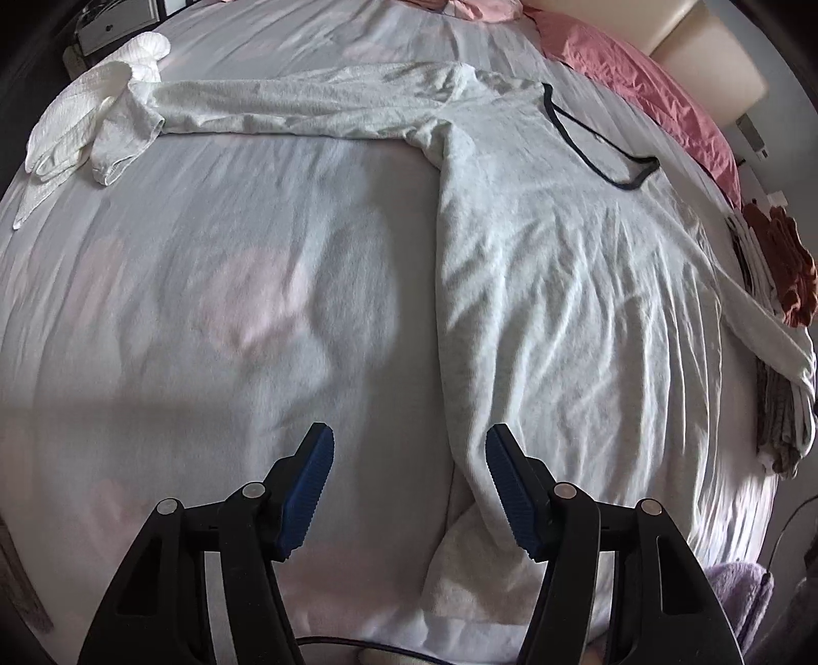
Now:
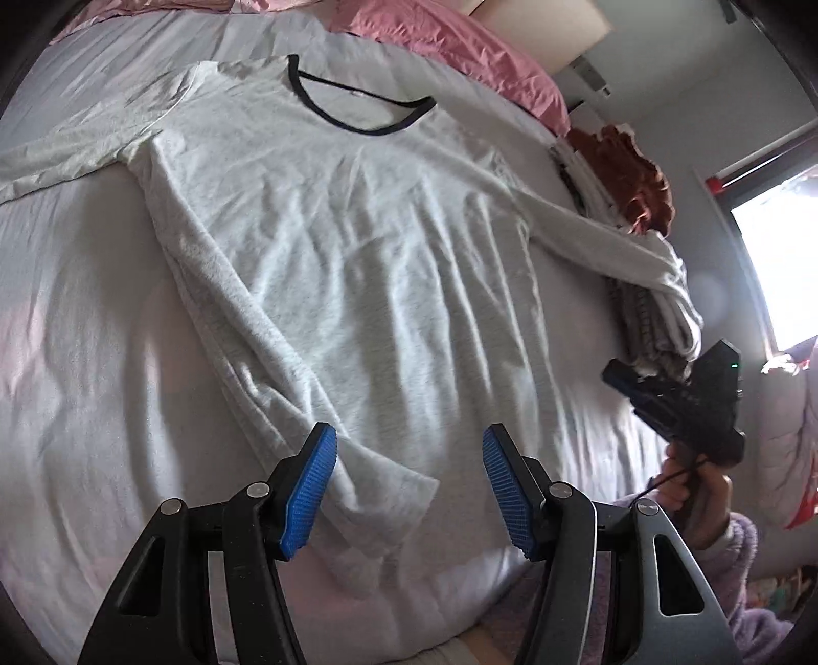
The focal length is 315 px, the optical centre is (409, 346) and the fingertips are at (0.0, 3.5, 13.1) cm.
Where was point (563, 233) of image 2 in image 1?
[741, 315]
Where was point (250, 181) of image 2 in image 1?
[544, 211]
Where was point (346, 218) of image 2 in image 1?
[616, 271]
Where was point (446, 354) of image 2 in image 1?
[665, 409]
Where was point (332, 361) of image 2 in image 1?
[601, 399]
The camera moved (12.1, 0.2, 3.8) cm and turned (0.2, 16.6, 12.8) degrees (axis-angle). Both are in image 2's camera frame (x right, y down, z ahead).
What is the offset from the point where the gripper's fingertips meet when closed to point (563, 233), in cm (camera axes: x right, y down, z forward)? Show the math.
Match in image 1: (741, 315)
Lens distortion: too large to triangulate
Estimated depth ≈ 25.9 cm
Right of the camera ≈ 14.6 cm
Down from the camera ≈ -10.7 cm
From the fingertips = (right, down, depth) − fingertips = (14.6, -10.7, 25.9) − (0.0, 3.5, 13.1) = (14.6, -14.2, 12.8) cm
Would the fingertips close on that exact spot? no
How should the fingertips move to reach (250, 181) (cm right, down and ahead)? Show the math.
Match in image 1: (544, 211)
Lens distortion: too large to triangulate
Estimated depth ≈ 17.4 cm
Right of the camera ≈ -10.8 cm
Down from the camera ≈ -11.2 cm
From the fingertips = (right, down, depth) − fingertips = (-10.8, -11.2, 17.4) − (0.0, 3.5, 13.1) = (-10.8, -14.7, 4.3) cm
Would the fingertips close on that exact spot? no
